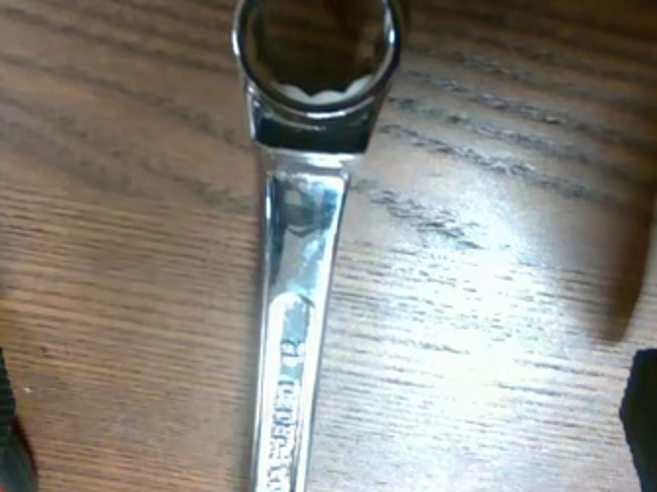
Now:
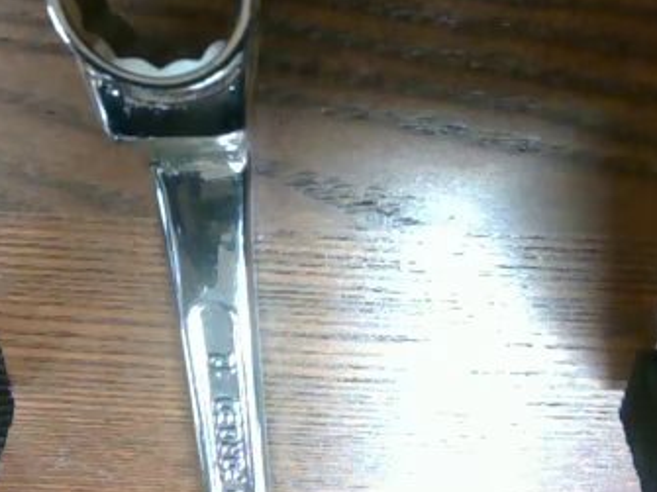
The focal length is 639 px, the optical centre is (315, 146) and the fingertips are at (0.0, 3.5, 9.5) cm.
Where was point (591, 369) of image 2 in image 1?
[608, 396]
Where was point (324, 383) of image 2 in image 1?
[368, 381]
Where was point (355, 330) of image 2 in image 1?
[406, 336]
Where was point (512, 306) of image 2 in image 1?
[547, 331]
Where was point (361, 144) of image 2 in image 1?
[442, 173]
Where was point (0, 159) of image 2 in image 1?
[131, 151]
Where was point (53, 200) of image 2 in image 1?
[168, 191]
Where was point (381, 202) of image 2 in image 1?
[449, 226]
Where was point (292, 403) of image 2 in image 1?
[336, 396]
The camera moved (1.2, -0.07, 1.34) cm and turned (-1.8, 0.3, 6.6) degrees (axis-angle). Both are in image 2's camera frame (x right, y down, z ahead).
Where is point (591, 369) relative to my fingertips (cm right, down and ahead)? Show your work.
Same point in image 1: (608, 396)
Lens distortion: small
With the camera's turn undone = (608, 396) rotated by (1.8, -0.3, -6.6) degrees = (626, 338)
Shift in x = 626 − 591 = 35 px
Pixels from centre = 626 − 315 = 311 px
Depth = (focal length × move right − pixels from centre × move ahead) / shift = (639 × 1.2 − 311 × 1.34) / 35 = (766.8 − 416.74) / 35 = 350.06 / 35 = 10.0 cm
Right of the camera = (x − centre x) × depth / focal length = (591 − 315) × 10.0 / 639 = 4.3 cm
Down from the camera = (y − centre y) × depth / focal length = (369 − 146) × 10.0 / 639 = 3.5 cm
From the fingertips = (right, down, depth) − fingertips = (4.3, 3.5, 10.0) − (0.0, 3.5, 9.5) = (4.3, 0.0, 0.5) cm
Would closing now pinch that exact spot? maybe
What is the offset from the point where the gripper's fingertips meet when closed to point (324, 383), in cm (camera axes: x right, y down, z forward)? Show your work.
Same point in image 1: (368, 381)
Lens distortion: small
With the camera's turn undone = (368, 381) rotated by (1.8, -0.3, -6.6) degrees = (389, 351)
Shift in x = 389 − 324 = 65 px
Pixels from centre = 389 − 315 = 74 px
Depth = (focal length × move right − pixels from centre × move ahead) / shift = (639 × 1.2 − 74 × 1.34) / 65 = (766.8 − 99.16) / 65 = 667.64 / 65 = 10.3 cm
Right of the camera = (x − centre x) × depth / focal length = (324 − 315) × 10.3 / 639 = 0.1 cm
Down from the camera = (y − centre y) × depth / focal length = (383 − 146) × 10.3 / 639 = 3.8 cm
From the fingertips = (right, down, depth) − fingertips = (0.1, 3.8, 10.3) − (0.0, 3.5, 9.5) = (0.1, 0.3, 0.8) cm
Would closing now pinch that exact spot? maybe
